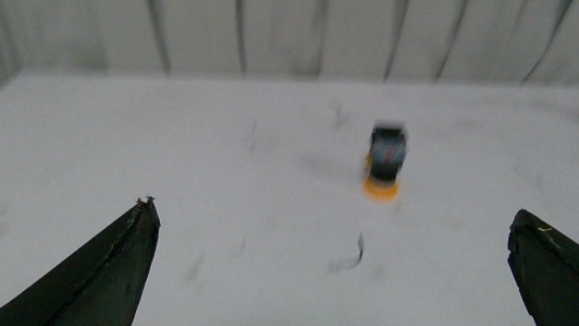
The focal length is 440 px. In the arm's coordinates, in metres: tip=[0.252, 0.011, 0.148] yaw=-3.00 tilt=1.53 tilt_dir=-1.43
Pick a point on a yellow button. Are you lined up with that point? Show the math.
Yellow button: at (381, 190)
Where the gripper would land if lowered straight down: below the image
Offset right in the image ≈ 0.102 m
Offset up in the image ≈ 0.277 m
Image right, in the arm's axes = (cos(yaw), sin(yaw)) = (cos(-3.00), sin(-3.00)) = (-0.990, -0.141)
Image up, in the arm's axes = (-sin(yaw), cos(yaw)) = (0.141, -0.990)
Move = offset right × image right + offset up × image up = 0.102 × (-0.990, -0.141) + 0.277 × (0.141, -0.990) = (-0.062, -0.289) m
New position = tip + move = (0.252, 0.011) + (-0.062, -0.289) = (0.190, -0.278) m
Distance to move = √((-0.062)² + (-0.289)²) = 0.296 m
Lined up (within 0.02 m)? 0.296 ≥ 0.02, so no
